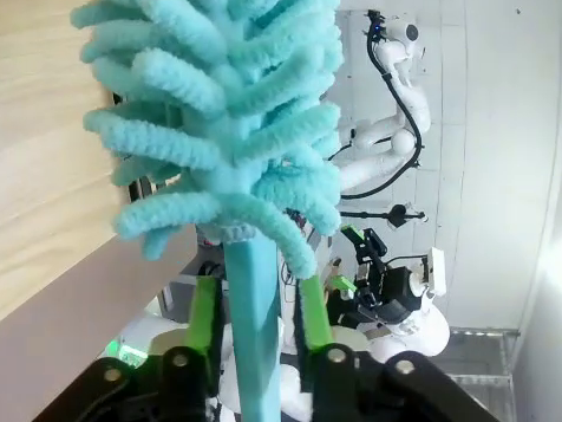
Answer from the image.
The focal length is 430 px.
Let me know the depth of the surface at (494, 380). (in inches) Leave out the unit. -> 144.7
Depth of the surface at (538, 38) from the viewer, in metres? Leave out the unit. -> 3.611
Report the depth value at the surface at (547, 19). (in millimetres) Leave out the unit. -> 3542
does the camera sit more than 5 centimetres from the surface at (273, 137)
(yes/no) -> Yes.
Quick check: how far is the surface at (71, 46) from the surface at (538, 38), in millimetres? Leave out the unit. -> 4537
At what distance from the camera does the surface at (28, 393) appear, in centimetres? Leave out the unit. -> 54.6
